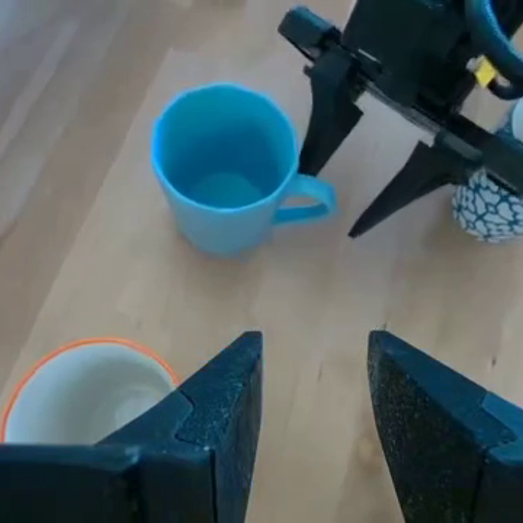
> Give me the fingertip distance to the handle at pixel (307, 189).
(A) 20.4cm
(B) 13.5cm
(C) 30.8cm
(A) 20.4cm
